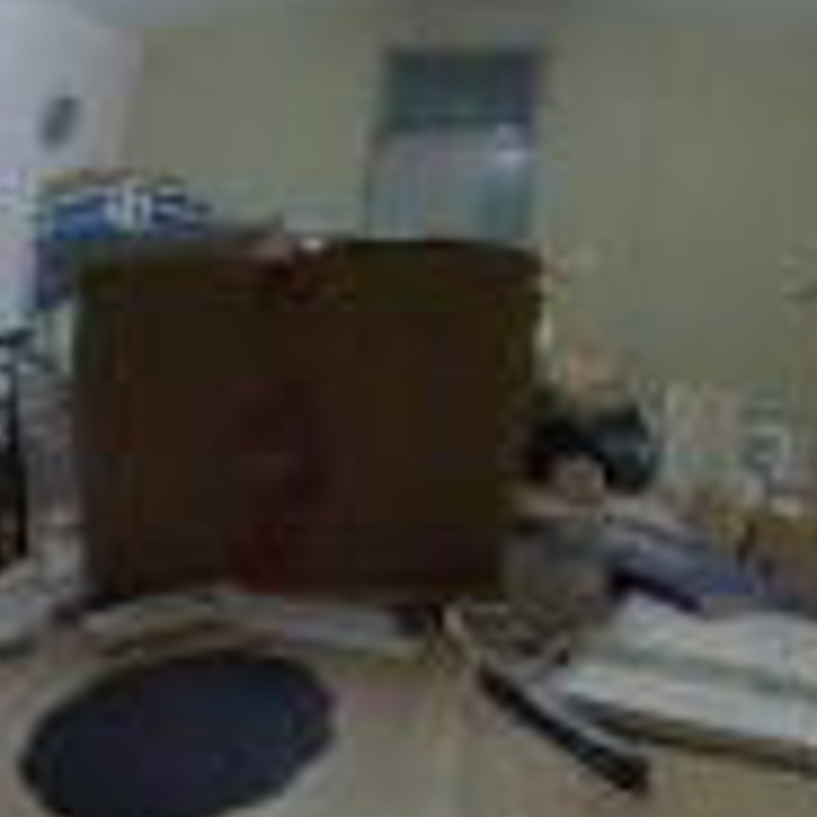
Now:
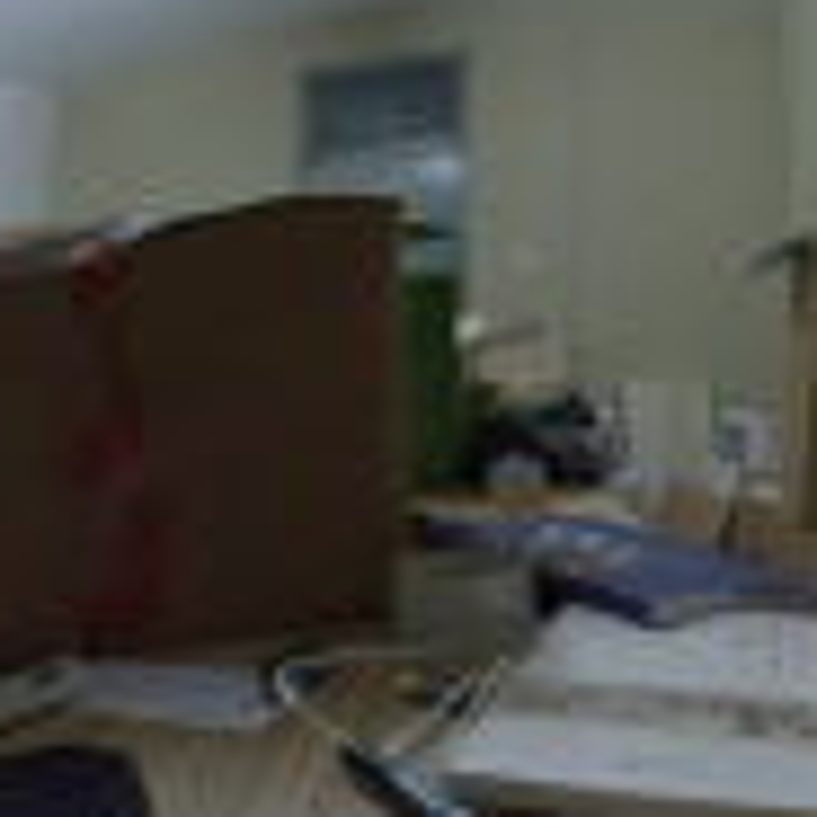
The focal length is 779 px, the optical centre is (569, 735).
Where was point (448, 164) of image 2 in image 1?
[518, 156]
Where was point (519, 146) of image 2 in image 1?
[588, 148]
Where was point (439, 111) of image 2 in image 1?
[516, 103]
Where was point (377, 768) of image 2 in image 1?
[513, 687]
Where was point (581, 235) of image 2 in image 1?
[639, 240]
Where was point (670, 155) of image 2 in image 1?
[732, 173]
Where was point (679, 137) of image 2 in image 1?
[743, 156]
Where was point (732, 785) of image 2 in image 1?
[755, 723]
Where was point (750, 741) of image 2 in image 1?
[766, 698]
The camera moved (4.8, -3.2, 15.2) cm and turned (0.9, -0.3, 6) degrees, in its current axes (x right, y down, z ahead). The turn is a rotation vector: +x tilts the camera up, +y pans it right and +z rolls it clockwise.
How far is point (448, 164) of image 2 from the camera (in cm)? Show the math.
In image 1: (518, 156)
Lens distortion: too large to triangulate
Estimated depth ≈ 293.3 cm
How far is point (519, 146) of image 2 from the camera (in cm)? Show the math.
In image 1: (588, 148)
Lens distortion: too large to triangulate
Estimated depth ≈ 289.0 cm
